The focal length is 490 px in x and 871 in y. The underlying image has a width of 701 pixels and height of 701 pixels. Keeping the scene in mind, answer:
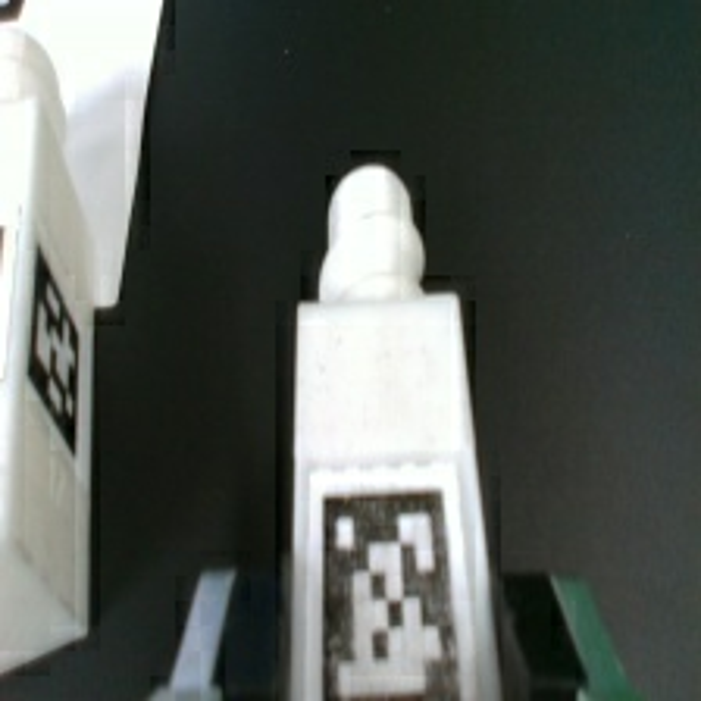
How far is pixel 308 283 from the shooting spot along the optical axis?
0.434 feet

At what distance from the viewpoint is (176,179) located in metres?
0.145

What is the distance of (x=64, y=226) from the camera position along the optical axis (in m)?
0.116

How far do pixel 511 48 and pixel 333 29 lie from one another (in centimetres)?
5.9

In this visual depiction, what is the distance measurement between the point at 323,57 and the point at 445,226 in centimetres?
5.5

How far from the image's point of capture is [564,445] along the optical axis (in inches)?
4.58

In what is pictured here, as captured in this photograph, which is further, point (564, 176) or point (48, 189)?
point (564, 176)

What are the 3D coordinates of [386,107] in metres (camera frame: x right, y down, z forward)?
(0.010, -0.042, 0.155)

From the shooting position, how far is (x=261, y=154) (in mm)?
148

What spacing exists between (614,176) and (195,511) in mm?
126

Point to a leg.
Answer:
[392, 439]

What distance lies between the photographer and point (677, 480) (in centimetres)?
11.3

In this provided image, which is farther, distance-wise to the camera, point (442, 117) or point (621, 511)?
point (442, 117)

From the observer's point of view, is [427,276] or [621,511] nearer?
[621,511]

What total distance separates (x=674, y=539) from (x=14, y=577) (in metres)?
0.130

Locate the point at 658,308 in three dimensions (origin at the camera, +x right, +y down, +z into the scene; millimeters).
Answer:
(79, -5, 129)

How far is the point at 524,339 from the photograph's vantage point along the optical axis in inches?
4.97

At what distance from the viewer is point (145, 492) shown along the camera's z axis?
113 millimetres
